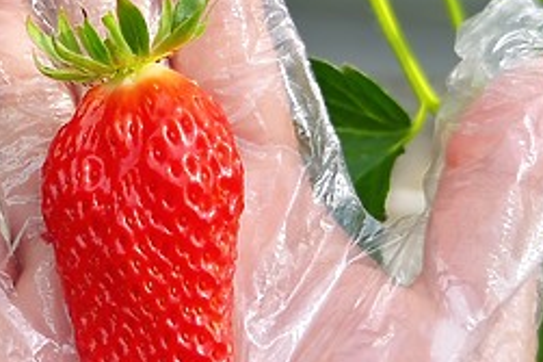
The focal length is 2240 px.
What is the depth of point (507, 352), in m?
0.445
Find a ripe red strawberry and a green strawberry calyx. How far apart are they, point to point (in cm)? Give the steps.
Ripe red strawberry: at (146, 222), depth ≈ 41.3 cm
Green strawberry calyx: at (124, 35), depth ≈ 41.3 cm
Offset across the image ≈ 3.4 cm
Depth offset = 41.3 − 41.3 = 0.0 cm
Distance = √(offset across the image² + depth offset²) = √(3.4² + 0.0²) = 3.4 cm
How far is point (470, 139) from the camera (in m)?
0.441
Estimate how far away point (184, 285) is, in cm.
42.0
